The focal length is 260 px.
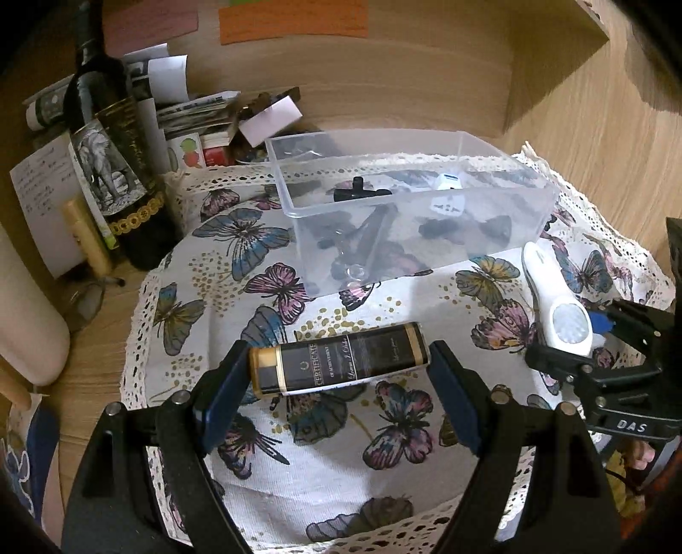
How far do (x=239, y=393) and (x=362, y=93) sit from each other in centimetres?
40.2

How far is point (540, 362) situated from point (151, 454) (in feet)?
0.81

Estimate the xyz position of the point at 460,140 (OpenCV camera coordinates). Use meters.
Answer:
(0.159, -0.179, 0.290)

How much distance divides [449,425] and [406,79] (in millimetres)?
441

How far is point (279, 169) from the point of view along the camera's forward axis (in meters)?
0.17

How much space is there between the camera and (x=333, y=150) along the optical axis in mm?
268

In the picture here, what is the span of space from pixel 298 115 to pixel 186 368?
282mm

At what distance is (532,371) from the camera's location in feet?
0.45

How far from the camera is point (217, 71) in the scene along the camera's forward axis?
240 millimetres

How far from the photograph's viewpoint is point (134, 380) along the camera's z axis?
0.12m

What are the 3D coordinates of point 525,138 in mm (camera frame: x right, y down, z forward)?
(358, -267, 365)

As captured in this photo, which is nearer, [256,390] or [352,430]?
[256,390]

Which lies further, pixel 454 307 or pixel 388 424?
pixel 454 307

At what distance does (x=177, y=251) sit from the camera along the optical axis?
0.684ft

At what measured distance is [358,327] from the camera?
0.17m

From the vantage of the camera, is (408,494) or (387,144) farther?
(387,144)

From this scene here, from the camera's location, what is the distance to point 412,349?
0.11m

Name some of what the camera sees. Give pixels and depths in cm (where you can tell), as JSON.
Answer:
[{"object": "dark wine bottle", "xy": [113, 149]}, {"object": "clear plastic bin", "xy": [409, 205]}, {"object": "butterfly cloth", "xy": [333, 465], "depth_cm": 10.7}, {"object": "cream cylinder", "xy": [26, 311]}]
